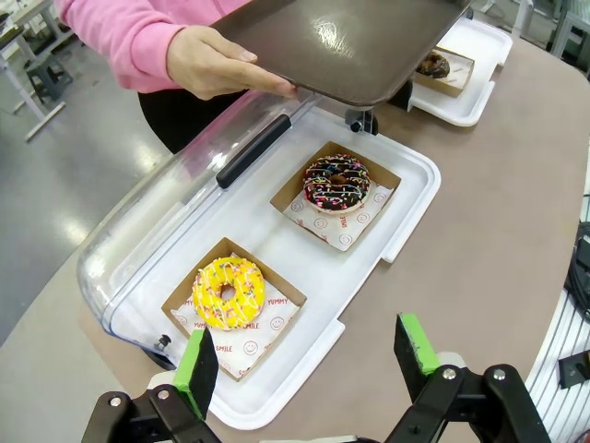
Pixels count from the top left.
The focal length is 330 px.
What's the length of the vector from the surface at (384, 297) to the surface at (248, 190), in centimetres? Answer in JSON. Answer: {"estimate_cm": 25.4}
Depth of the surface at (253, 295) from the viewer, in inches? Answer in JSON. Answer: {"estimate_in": 15.5}
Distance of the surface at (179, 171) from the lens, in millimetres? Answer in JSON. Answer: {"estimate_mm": 295}
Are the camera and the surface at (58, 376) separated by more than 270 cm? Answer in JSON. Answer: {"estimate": false}
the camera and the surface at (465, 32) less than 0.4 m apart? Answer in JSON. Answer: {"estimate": false}
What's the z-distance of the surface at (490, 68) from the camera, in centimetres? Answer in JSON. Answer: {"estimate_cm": 59.3}
